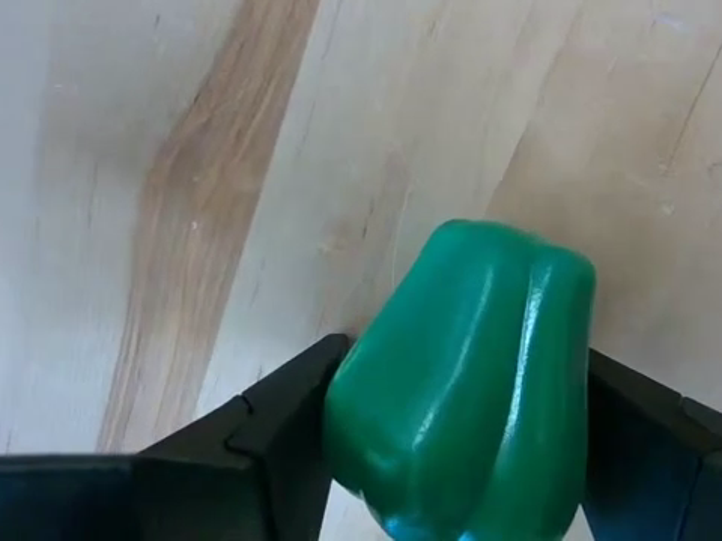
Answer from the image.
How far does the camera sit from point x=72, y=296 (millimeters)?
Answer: Somewhere near 102 mm.
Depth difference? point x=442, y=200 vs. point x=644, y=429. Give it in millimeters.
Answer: Close to 23 mm.
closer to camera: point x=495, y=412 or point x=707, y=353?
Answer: Closer: point x=495, y=412
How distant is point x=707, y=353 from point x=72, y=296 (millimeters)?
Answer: About 130 mm apart.
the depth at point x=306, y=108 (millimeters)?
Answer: It's 84 mm away.
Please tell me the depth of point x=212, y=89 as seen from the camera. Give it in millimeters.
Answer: Point x=212, y=89 sits about 85 mm away.
